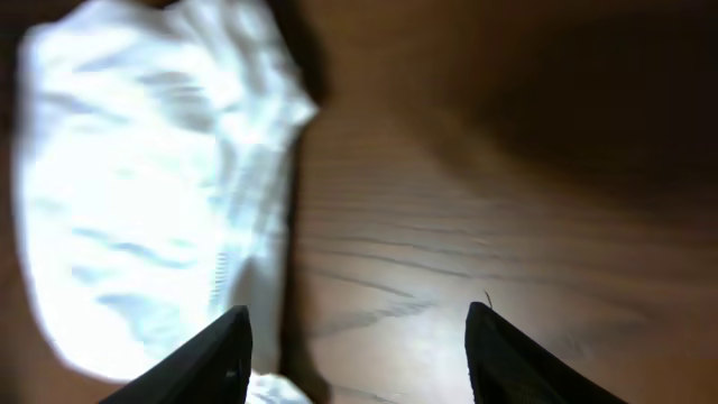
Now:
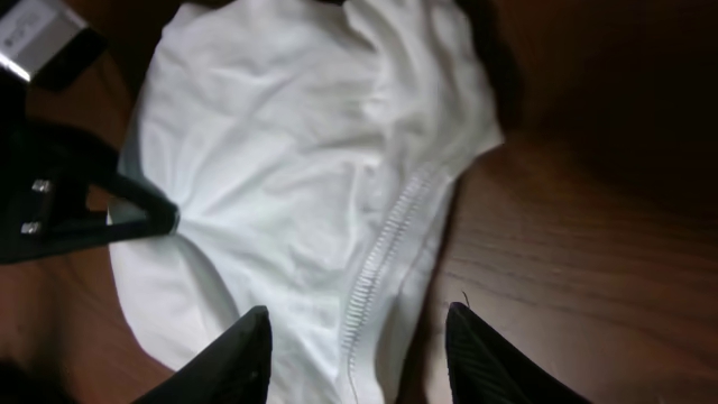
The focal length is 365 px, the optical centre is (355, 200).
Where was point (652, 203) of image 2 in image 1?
[555, 165]
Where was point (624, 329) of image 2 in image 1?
[548, 287]
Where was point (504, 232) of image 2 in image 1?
[431, 211]
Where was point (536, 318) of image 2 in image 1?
[471, 289]
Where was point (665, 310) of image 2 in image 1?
[579, 263]
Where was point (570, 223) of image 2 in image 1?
[488, 194]
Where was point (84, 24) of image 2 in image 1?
moved
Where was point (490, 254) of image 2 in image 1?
[422, 234]
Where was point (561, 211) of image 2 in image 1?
[479, 184]
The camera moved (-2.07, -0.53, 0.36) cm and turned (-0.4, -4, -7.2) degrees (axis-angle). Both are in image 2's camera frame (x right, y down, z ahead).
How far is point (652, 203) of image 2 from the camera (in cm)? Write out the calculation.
Same point in image 1: (555, 165)
Lens distortion: small
With the camera's turn undone = (555, 165) rotated by (0.4, 4, 7.2) degrees = (593, 189)
Shift in x = 593 - 652 = -59 px
Pixels from centre = 593 - 355 = 238 px
Depth = (focal length · move right - pixels from centre · move ahead) / shift = (365 · (-2.07) - 238 · 0.36) / (-59) = (-755.55 - 85.68) / (-59) = -841.23 / (-59) = 14.3 cm
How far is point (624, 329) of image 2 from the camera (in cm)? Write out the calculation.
Same point in image 1: (548, 287)
Lens distortion: small
With the camera's turn undone = (548, 287) rotated by (0.4, 4, 7.2) degrees = (568, 314)
Shift in x = 568 - 624 = -56 px
Pixels from centre = 568 - 355 = 213 px
Depth = (focal length · move right - pixels from centre · move ahead) / shift = (365 · (-2.07) - 213 · 0.36) / (-56) = (-755.55 - 76.68) / (-56) = -832.23 / (-56) = 14.9 cm
